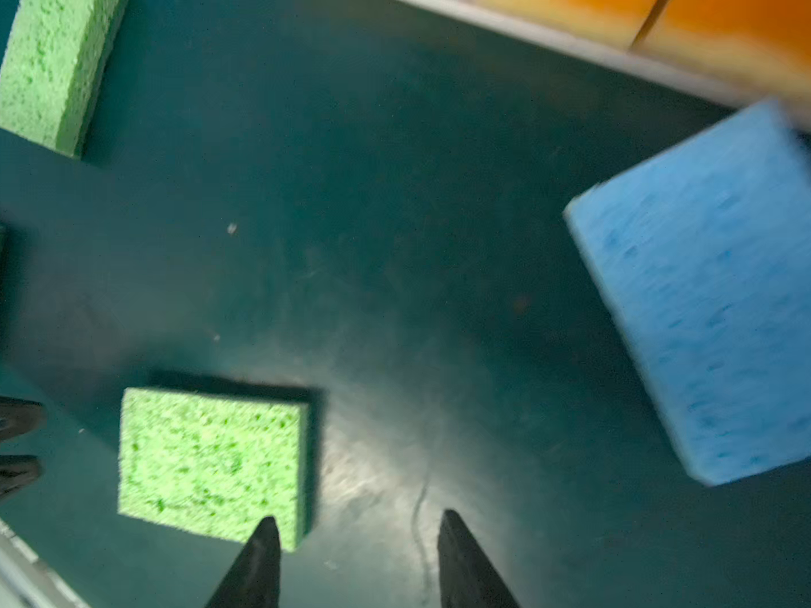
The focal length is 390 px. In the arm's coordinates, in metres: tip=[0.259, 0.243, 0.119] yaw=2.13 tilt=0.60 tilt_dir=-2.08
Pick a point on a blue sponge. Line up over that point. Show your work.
Blue sponge: pixel (737, 297)
Where the gripper would land: (414, 431)
Gap right in the picture ~ 0.127 m
Gap up in the picture ~ 0.058 m
Picture right, in the arm's axes = (cos(yaw), sin(yaw)) = (cos(2.13), sin(2.13)) = (-0.531, 0.848)
Picture up, in the arm's axes = (-sin(yaw), cos(yaw)) = (-0.848, -0.531)
Move = gap right * picture right + gap up * picture up = 0.127 * (-0.531, 0.848) + 0.058 * (-0.848, -0.531) = (-0.117, 0.077) m
New position = tip + move = (0.259, 0.243) + (-0.117, 0.077) = (0.142, 0.320) m
Distance to move = sqrt((-0.117)**2 + 0.077**2) = 0.140 m
Already lined up (within 0.02 m)? 0.140 >= 0.02, so no
